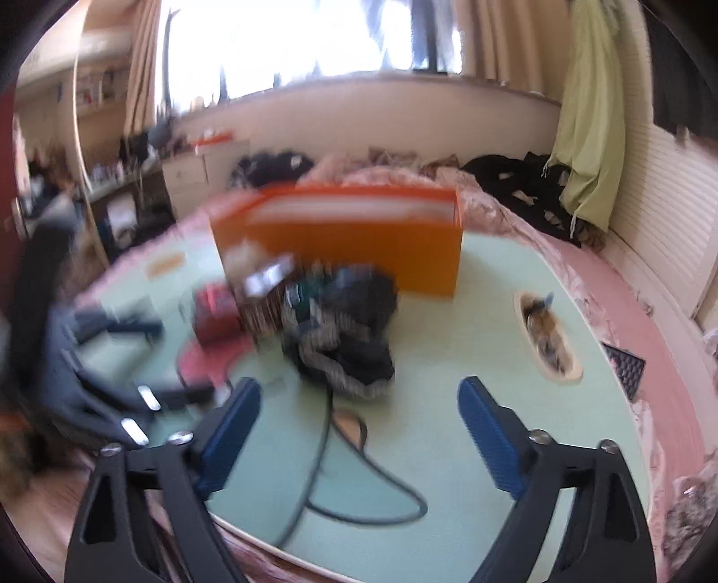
range pixel (278, 348) to the black cloth at (355, 332): 73 mm.
camera-to-black cloth at (355, 332) distance: 176 mm.
which farther pixel (278, 348) or pixel (400, 521): Pixel (278, 348).
lens-to-pixel (463, 444) distance: 140 mm.
pixel (362, 456) distance to camera: 140 mm.
straight-line distance pixel (350, 396) to pixel (531, 382): 130 mm.
